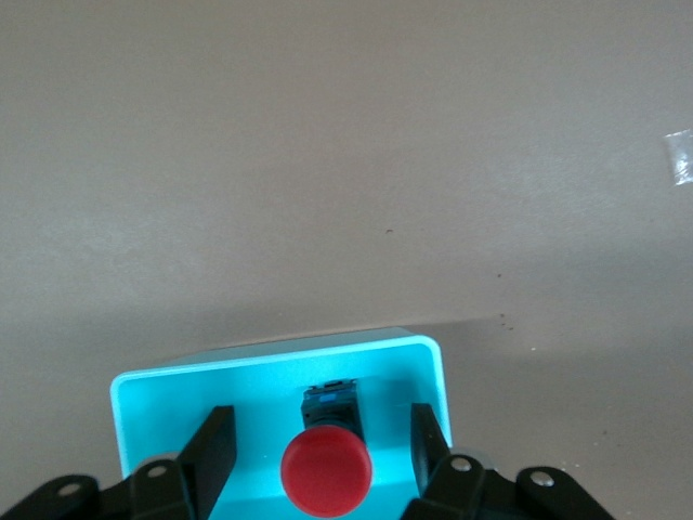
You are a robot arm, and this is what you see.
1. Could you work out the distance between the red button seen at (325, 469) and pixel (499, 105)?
As the crow flies, the red button seen at (325, 469) to pixel (499, 105) is 21.1 centimeters.
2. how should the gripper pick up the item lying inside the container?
close the fingers gently around its sides and lift straight up so it clears the container walls.
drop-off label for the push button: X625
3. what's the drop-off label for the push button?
the drop-off label for the push button is X625.
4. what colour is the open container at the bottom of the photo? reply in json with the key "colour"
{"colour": "light blue"}
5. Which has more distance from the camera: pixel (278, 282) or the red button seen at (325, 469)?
Of the red button seen at (325, 469) and pixel (278, 282), the camera is farther from pixel (278, 282).
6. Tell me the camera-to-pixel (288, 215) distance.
Seen from the camera, pixel (288, 215) lies at a depth of 24.5 centimeters.
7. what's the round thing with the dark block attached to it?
it looks like a push button with a mushroom-style head, like an emergency stop.
